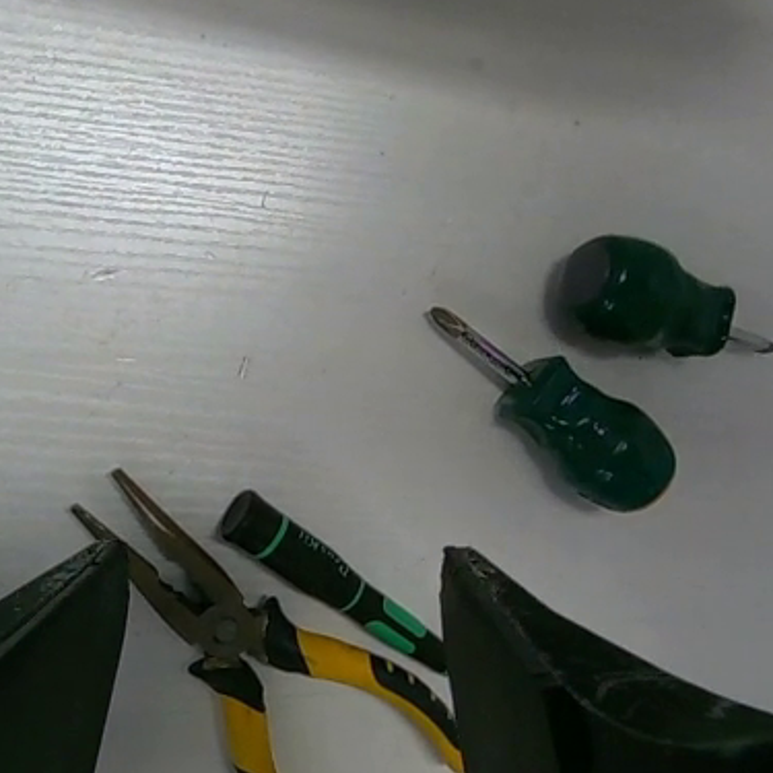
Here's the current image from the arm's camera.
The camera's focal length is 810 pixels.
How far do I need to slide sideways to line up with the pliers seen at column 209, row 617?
2.6 centimeters left
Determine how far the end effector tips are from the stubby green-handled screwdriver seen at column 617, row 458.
15.6 centimeters
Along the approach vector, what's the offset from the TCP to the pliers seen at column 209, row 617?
4.2 centimeters
